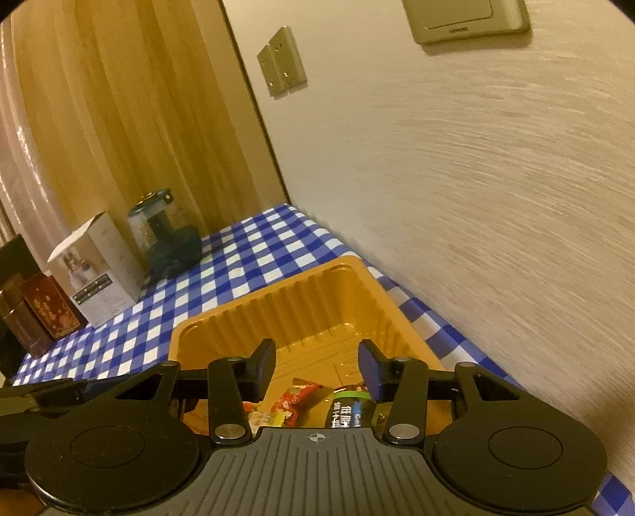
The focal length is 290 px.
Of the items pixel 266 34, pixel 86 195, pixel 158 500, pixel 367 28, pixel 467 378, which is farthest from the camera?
pixel 86 195

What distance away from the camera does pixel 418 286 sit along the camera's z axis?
0.313m

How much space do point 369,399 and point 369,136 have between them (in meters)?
0.238

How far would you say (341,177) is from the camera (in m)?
0.378

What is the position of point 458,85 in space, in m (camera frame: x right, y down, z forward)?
(0.087, -0.116, 0.139)

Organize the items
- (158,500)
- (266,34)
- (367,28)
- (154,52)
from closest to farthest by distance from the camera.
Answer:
(158,500), (367,28), (266,34), (154,52)

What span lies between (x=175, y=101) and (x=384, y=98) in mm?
511

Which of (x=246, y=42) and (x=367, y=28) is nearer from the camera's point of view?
(x=367, y=28)

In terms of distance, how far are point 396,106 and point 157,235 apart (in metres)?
0.475

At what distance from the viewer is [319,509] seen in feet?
0.122

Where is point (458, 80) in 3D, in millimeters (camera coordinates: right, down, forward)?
(87, -118, 137)

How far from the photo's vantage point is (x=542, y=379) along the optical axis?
169 millimetres

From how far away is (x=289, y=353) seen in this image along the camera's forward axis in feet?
1.027

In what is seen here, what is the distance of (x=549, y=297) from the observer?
0.146m

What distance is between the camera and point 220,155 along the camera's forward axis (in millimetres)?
599

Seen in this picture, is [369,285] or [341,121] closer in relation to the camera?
[369,285]

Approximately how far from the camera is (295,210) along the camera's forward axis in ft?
2.085

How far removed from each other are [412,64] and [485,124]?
70mm

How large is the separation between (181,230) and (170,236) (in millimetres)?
25

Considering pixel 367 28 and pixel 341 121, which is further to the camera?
pixel 341 121

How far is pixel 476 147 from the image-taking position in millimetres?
156

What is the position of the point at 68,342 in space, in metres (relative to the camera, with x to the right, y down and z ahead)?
(-0.564, 0.156, 0.487)

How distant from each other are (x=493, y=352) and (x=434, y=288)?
0.089m
